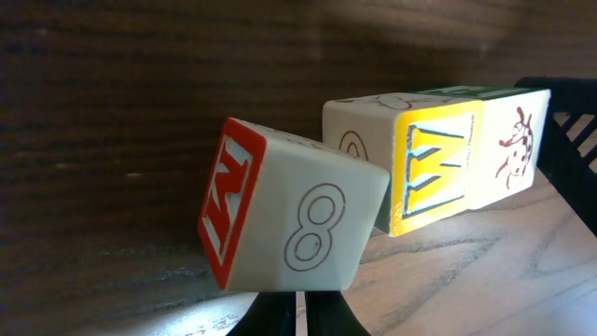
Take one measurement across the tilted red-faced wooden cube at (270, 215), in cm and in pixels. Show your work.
Physical span: about 3.9 cm
Endpoints: (204, 197), (367, 242)
Span in the image = sqrt((367 - 204)^2 + (242 - 197)^2) = 169 px
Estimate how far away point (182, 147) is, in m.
0.073
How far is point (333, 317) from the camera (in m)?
0.060
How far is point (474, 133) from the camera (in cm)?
7.4
